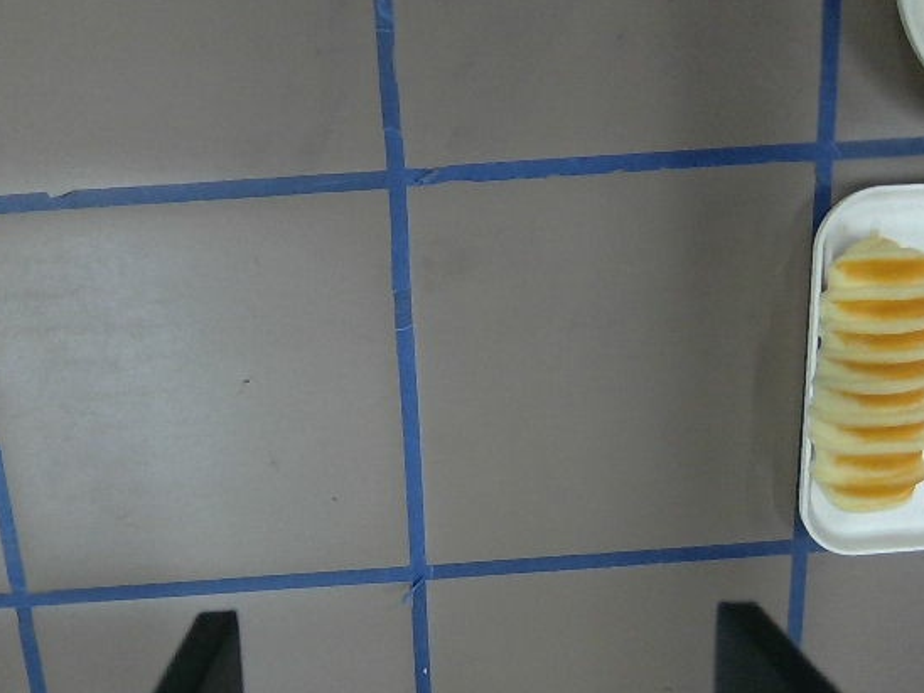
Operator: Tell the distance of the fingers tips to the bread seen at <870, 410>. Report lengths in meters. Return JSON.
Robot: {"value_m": 0.350}
